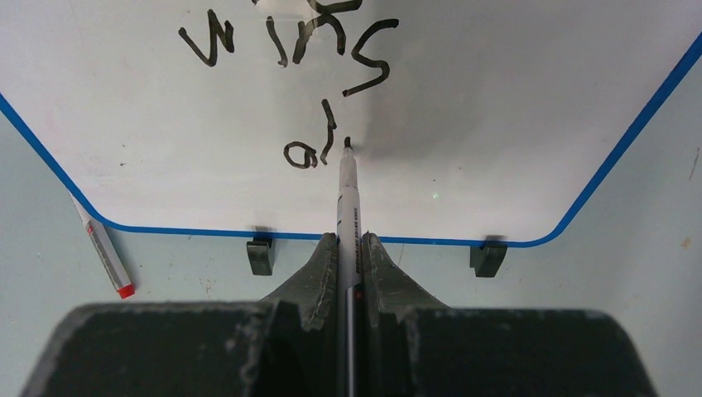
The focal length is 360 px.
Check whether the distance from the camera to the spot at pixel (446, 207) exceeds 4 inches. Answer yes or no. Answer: yes
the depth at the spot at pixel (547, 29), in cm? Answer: about 13.1 centimetres
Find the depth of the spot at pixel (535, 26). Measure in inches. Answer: about 5.1 inches
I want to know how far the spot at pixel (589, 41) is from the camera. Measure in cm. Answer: about 13.3 centimetres
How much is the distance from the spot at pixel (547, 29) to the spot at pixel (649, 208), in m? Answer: about 0.204 metres
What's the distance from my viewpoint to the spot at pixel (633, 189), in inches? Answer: about 10.1 inches
